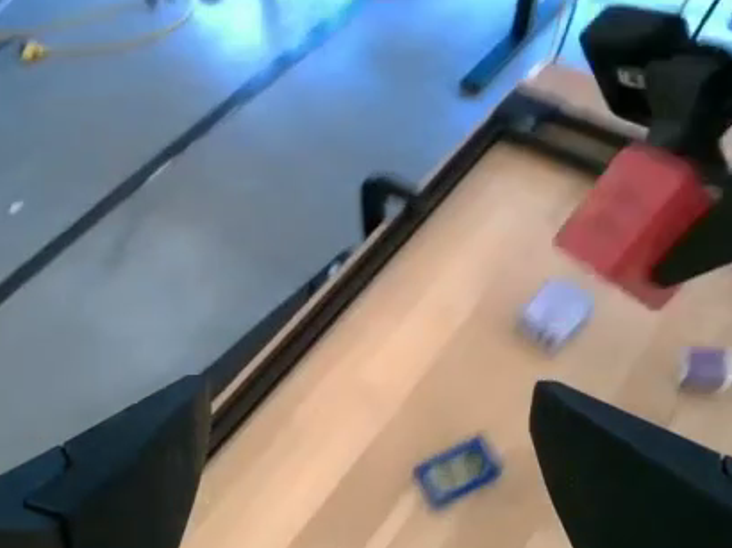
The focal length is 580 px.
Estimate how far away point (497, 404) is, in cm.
49.9
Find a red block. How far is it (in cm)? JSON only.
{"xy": [648, 199], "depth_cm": 20.5}
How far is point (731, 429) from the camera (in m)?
0.465
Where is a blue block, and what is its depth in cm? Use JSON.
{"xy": [461, 468], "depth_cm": 46.8}
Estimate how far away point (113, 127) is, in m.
2.175
